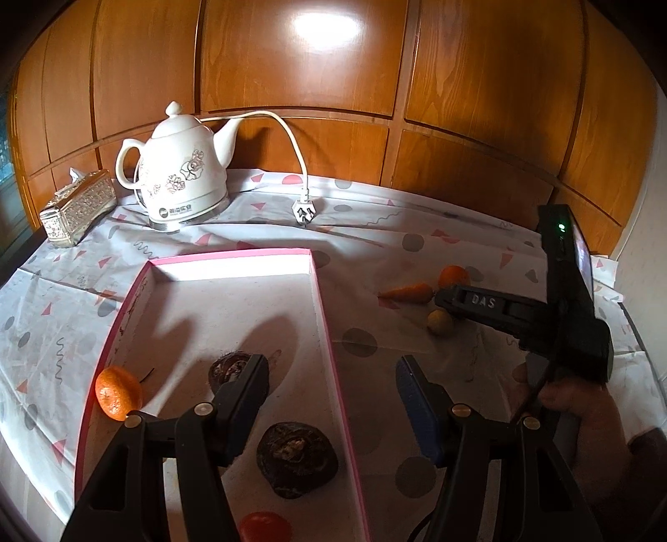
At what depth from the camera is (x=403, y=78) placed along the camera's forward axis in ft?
1.010

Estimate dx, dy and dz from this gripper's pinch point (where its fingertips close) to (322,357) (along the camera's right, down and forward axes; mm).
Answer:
(-7, 19, 69)

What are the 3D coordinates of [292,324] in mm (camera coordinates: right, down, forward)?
(-34, 31, 222)

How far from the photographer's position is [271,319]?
0.734 feet

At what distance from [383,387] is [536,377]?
0.119 metres

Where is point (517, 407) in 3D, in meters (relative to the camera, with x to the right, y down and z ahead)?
(0.175, 0.111, 0.175)

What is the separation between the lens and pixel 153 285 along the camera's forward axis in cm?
23.3

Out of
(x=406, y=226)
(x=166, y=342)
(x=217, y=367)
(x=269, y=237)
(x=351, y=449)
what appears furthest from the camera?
(x=406, y=226)

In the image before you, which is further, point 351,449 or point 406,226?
point 406,226

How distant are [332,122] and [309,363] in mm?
396

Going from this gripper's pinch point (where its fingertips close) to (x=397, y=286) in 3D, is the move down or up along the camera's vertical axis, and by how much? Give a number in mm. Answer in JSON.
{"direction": "up", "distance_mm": 38}

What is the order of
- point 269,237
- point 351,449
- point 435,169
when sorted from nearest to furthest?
point 351,449, point 269,237, point 435,169

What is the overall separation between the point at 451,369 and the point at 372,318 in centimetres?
8.9

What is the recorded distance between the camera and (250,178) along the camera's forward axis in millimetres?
422

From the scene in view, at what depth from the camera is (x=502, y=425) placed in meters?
0.063

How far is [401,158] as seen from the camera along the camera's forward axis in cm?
41.0

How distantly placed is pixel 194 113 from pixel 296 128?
0.734 feet

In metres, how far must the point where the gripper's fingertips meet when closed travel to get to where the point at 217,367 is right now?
0.085

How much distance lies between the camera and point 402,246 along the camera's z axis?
0.331 meters

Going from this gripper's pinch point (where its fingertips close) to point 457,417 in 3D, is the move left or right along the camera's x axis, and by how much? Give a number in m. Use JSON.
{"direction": "right", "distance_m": 0.041}

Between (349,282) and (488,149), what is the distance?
385 mm

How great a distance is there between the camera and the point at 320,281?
0.875 ft

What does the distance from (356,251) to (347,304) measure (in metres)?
0.086

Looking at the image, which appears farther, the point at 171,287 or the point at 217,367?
the point at 171,287

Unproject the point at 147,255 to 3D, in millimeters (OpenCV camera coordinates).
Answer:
(-242, -45, 272)

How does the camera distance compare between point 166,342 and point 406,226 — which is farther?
point 406,226

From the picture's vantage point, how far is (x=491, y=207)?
43.5 cm
